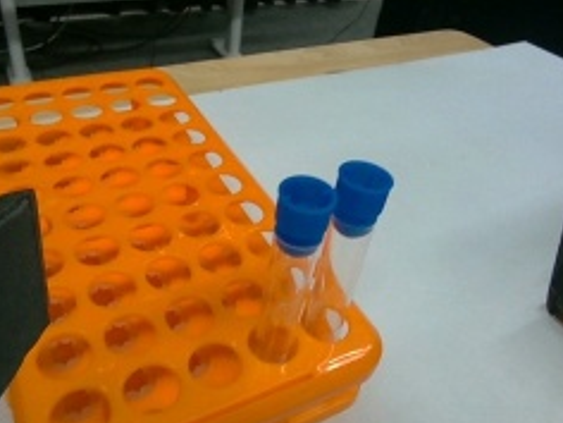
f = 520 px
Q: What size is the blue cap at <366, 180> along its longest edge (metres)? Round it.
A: About 0.02 m
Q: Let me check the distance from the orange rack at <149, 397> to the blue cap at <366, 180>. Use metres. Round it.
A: About 0.10 m
